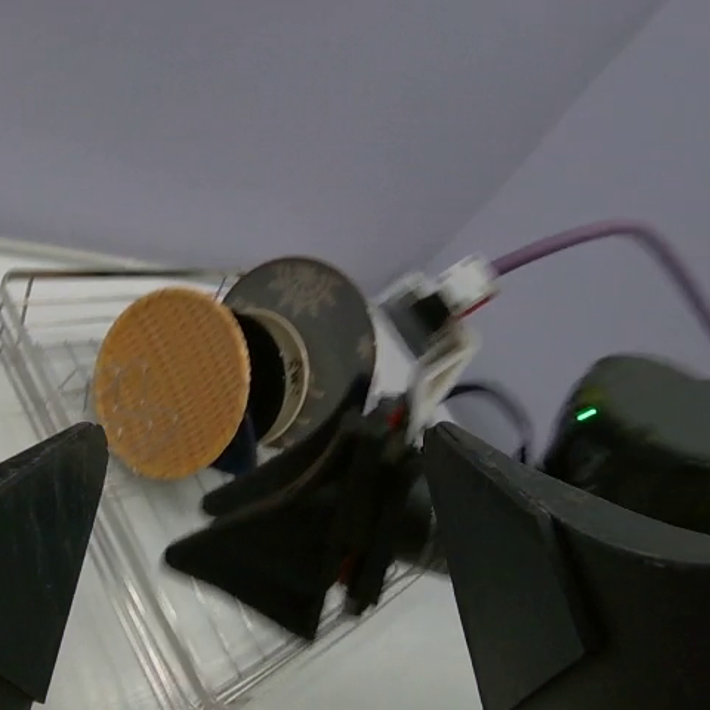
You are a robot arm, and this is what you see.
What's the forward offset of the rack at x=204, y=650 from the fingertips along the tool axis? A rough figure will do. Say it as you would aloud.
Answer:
Four centimetres.
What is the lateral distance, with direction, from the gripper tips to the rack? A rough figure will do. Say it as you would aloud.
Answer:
Left six centimetres.
